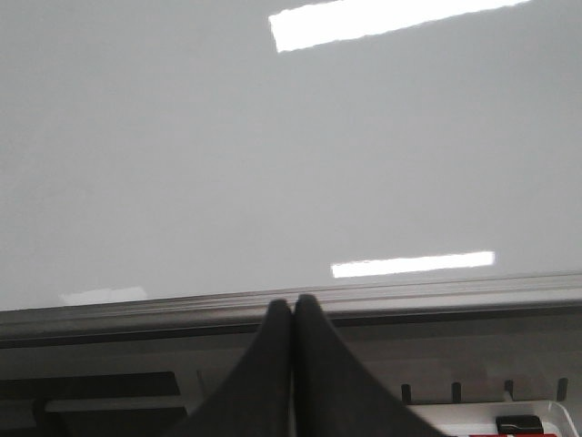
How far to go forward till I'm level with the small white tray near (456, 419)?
17.9 centimetres more.

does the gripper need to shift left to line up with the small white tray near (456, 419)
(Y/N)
N

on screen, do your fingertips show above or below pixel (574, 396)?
The fingertips appear above pixel (574, 396) in the picture.

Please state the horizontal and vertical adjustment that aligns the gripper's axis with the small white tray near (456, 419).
It's 13.2 centimetres to the right and 21.5 centimetres down in the gripper's frame.

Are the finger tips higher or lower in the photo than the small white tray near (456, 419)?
The finger tips are higher in the photo.

